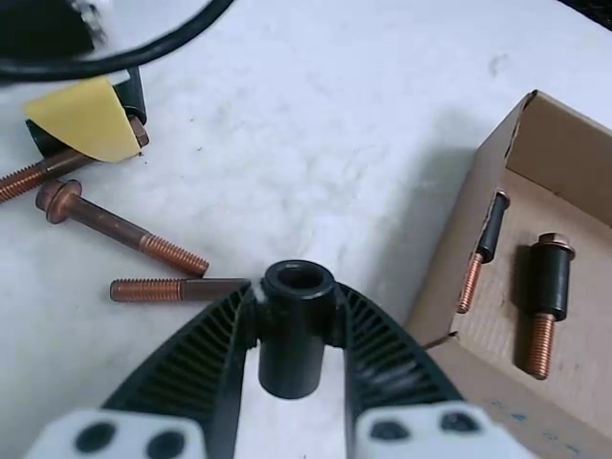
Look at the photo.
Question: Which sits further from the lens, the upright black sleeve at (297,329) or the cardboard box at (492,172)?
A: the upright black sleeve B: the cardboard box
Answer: B

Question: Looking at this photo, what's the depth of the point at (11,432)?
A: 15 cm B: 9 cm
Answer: A

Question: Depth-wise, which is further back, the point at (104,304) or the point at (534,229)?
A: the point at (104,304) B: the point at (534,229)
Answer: B

